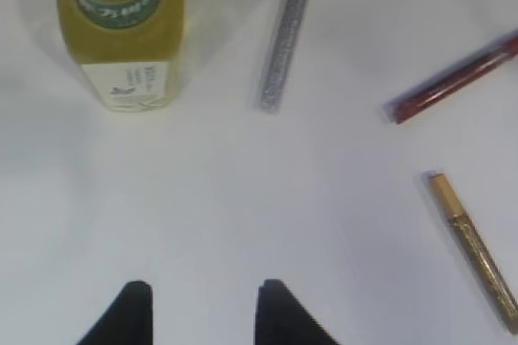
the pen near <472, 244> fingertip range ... 0.320 m.
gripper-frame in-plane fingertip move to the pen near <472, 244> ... Right by 0.195 m / down by 0.104 m.
